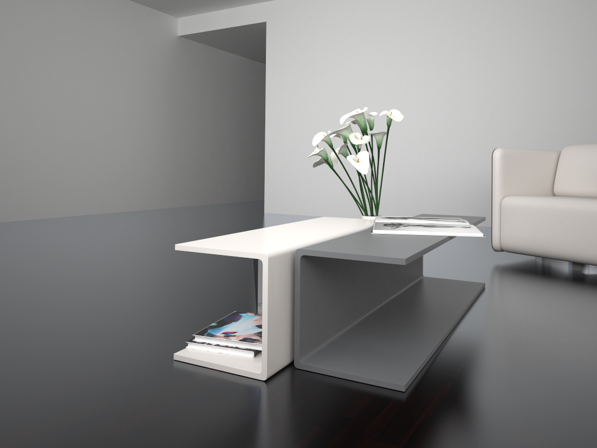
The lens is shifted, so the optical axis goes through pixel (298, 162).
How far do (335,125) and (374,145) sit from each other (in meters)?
0.51

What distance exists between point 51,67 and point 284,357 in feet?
15.8

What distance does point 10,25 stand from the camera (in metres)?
4.84

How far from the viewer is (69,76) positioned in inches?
212

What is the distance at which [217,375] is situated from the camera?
1302 millimetres

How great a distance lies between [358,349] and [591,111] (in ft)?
12.7

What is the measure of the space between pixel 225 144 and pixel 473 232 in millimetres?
6253

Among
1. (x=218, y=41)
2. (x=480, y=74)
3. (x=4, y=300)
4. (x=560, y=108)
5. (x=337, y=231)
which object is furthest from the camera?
(x=218, y=41)

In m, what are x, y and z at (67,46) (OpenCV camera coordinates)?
(-2.41, -1.21, 5.37)

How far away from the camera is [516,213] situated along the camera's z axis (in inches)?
113

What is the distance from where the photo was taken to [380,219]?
2.01 meters

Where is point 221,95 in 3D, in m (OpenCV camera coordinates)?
(-1.13, -0.98, 7.58)

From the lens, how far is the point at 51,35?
521 centimetres

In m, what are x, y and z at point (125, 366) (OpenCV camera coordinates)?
(-0.46, 0.54, 1.36)

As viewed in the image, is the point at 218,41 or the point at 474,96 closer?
the point at 474,96

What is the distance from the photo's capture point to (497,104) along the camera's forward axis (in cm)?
477

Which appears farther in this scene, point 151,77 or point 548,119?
point 151,77

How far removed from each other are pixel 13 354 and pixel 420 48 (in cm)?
454

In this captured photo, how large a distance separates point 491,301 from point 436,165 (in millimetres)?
3081

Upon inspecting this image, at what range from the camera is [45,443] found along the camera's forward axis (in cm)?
98

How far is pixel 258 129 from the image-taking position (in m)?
8.41

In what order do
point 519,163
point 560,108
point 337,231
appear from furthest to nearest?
point 560,108 → point 519,163 → point 337,231

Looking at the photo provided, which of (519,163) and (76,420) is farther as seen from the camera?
(519,163)
